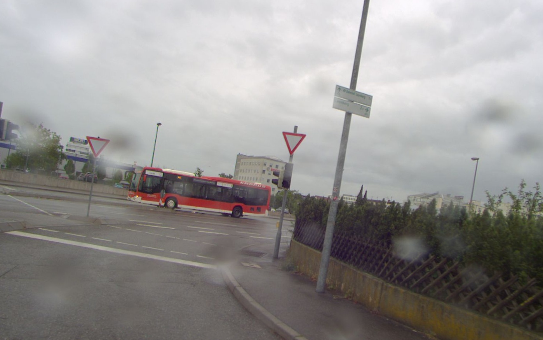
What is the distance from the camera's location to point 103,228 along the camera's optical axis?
13.3 meters

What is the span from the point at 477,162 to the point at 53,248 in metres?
32.1

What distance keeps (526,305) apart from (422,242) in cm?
151

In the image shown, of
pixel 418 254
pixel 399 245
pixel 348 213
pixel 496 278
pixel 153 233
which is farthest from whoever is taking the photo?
pixel 153 233

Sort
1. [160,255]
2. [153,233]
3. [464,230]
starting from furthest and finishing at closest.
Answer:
[153,233] → [160,255] → [464,230]

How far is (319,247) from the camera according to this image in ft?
30.6

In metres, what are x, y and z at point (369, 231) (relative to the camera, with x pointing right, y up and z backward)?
(1.96, -1.18, -7.46)

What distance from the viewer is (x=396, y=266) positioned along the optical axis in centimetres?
607

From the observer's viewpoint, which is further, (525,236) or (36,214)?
(36,214)

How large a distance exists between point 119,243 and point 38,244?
7.34 ft

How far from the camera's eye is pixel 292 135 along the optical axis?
12.8m

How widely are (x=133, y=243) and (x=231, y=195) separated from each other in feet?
75.5

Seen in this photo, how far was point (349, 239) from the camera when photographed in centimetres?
742

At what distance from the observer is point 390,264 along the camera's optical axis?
19.2ft

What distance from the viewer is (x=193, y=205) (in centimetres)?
3160

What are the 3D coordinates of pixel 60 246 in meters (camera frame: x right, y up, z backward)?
(-4.58, -1.60, -8.53)

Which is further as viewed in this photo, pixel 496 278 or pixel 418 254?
pixel 418 254

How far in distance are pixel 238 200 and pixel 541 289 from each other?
30.5 m

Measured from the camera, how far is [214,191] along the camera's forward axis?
34.5 meters

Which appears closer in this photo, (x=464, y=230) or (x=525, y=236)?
(x=525, y=236)

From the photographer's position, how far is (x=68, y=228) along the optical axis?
11.7 meters

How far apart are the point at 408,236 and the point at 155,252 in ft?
21.8

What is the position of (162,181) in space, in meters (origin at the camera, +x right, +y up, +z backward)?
(-8.44, -0.92, -30.44)
